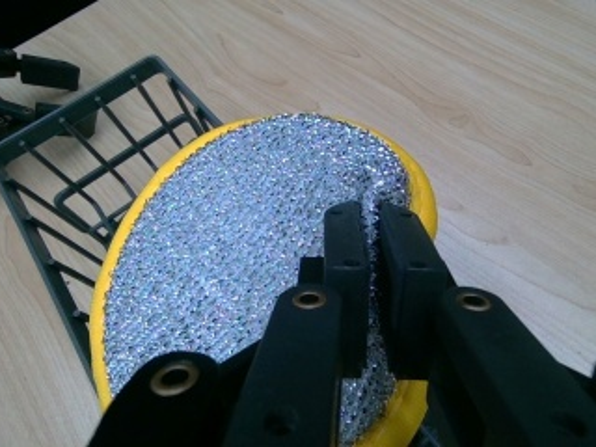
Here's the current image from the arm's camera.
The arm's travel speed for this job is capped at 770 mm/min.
Measure the straight-line distance from the wooden table @ (544, 140) to the spot at (468, 41). I need it in mm. No need to be exact. -> Close to 113 mm.
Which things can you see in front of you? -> I can see a yellow-edged scrubbing pad with a sparkly silver face, a dark wire basket, a light wood-grain surface, black gripper fingers and some black parts at the upper left.
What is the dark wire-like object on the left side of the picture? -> It is a dark green or grey basket with an open grid of bars.
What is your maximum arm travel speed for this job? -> My maximum arm travel speed for this job is 770 mm/min.
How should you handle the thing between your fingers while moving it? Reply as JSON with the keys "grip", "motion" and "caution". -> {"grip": "keep a steady, moderate pinch on the soft pad", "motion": "lift and move slowly", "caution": "avoid catching its edge on nearby objects"}
